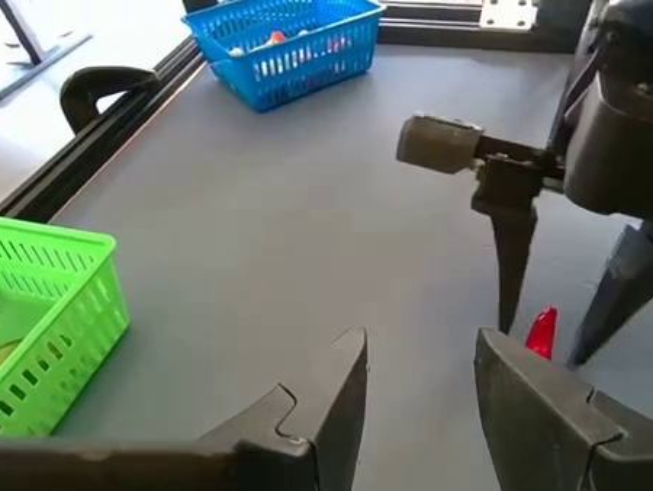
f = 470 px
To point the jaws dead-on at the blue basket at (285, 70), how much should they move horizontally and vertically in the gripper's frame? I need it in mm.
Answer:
Aligning the claw with the blue basket at (285, 70) in the gripper frame takes 93 mm to the left and 76 mm up.
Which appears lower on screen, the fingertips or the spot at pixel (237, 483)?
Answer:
In the camera image, the spot at pixel (237, 483) appears lower than the fingertips.
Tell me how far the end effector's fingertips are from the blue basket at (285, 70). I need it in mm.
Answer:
I'd put it at 353 mm.
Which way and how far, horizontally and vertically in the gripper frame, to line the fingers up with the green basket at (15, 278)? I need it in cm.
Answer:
It's 21.9 cm to the left and 4.1 cm down.
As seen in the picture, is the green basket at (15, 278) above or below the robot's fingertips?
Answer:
In the picture, the green basket at (15, 278) is above the robot's fingertips.
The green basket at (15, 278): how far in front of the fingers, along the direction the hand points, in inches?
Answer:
Looks like 5.9 in.
